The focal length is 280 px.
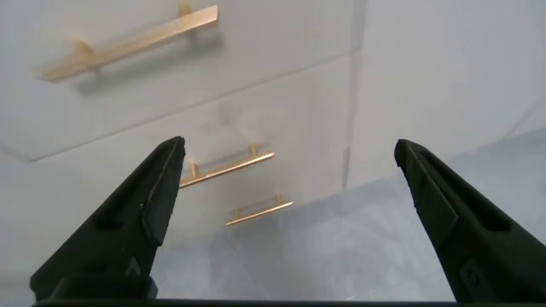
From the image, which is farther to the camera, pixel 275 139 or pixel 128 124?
pixel 275 139

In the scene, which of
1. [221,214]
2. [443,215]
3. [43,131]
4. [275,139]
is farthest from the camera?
[221,214]

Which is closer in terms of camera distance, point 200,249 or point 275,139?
point 275,139

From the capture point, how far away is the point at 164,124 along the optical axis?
0.35 m

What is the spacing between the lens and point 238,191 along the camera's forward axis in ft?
1.86

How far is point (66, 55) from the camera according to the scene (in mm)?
242

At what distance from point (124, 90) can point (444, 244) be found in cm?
30.6

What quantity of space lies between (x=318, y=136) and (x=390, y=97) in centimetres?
13.1

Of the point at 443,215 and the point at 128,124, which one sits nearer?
the point at 443,215

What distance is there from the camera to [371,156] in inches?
24.24

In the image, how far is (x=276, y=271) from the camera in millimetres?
747

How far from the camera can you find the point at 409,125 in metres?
0.55

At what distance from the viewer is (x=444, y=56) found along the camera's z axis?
40.5 centimetres

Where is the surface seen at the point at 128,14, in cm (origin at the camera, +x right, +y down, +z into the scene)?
(-12.0, -11.7, 23.2)

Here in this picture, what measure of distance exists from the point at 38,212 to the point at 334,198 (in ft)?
2.15

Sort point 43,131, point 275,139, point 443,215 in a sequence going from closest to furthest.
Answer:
1. point 443,215
2. point 43,131
3. point 275,139

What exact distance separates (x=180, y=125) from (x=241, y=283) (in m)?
0.56

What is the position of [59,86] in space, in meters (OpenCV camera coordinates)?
(-0.202, -0.063, 0.263)

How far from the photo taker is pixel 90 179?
0.39 m

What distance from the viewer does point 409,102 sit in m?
0.48

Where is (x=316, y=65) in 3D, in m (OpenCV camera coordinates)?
(0.058, -0.111, 0.352)

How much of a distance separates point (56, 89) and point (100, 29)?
8.1 centimetres

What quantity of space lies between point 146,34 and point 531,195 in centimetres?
92.9
